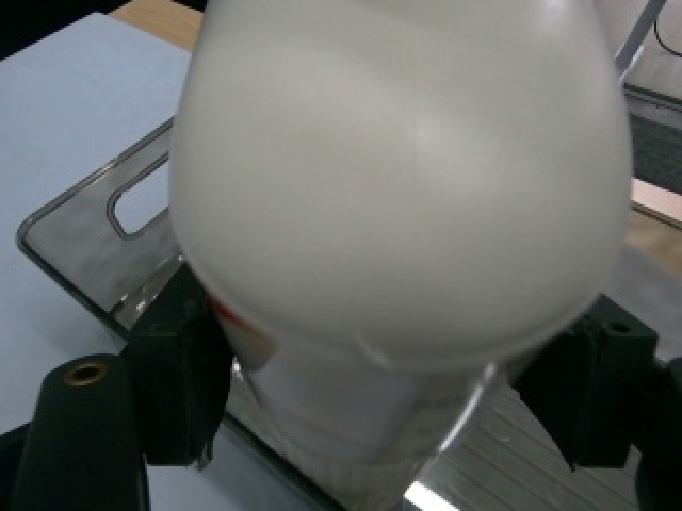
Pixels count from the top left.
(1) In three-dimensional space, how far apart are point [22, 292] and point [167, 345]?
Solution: 22 cm
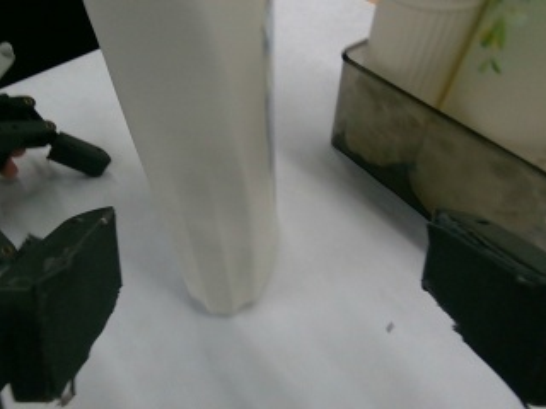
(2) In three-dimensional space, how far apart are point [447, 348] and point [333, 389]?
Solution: 7 cm
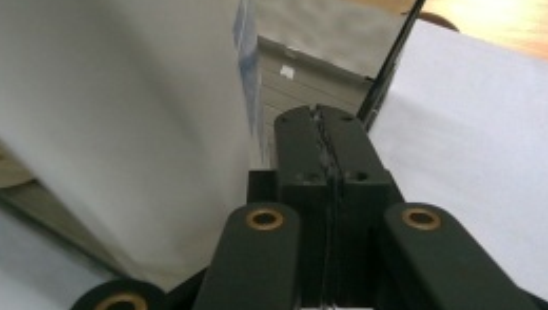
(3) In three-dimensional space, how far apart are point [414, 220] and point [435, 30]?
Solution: 22 cm
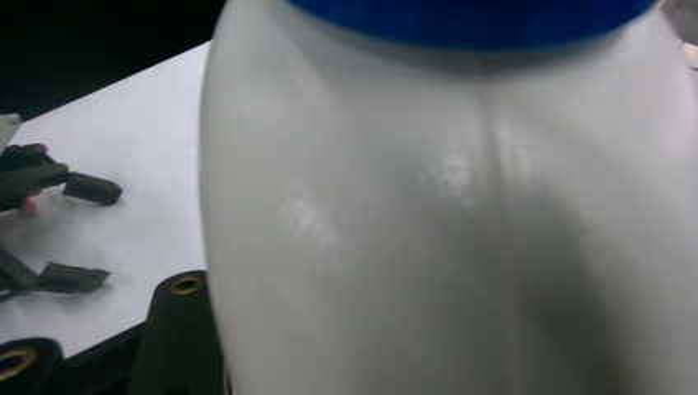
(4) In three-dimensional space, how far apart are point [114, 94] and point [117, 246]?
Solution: 22 cm
